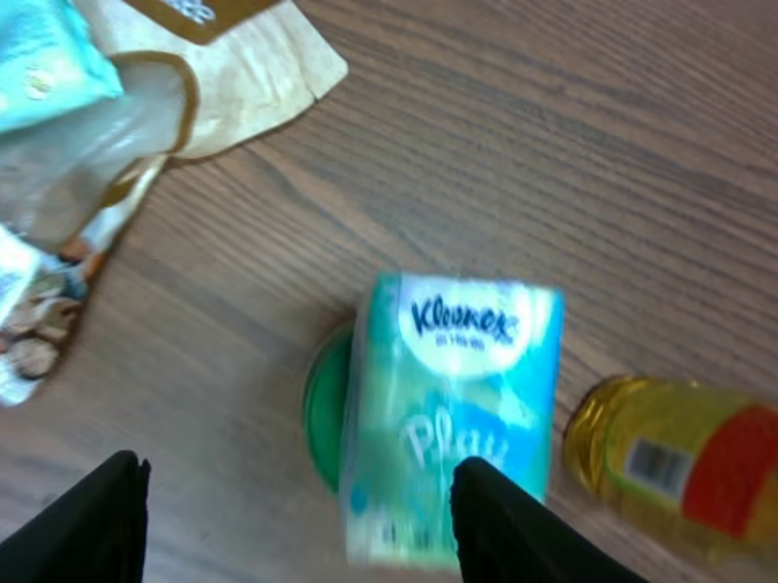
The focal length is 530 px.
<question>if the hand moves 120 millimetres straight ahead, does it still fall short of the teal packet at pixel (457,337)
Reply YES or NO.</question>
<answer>NO.</answer>
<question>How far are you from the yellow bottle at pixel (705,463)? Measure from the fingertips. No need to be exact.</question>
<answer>0.14 metres.</answer>
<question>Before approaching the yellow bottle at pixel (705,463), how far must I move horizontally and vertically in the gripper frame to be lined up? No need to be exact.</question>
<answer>Right: 0.12 metres, down: 0.05 metres.</answer>
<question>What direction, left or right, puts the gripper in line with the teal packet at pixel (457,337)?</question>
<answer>Right.</answer>
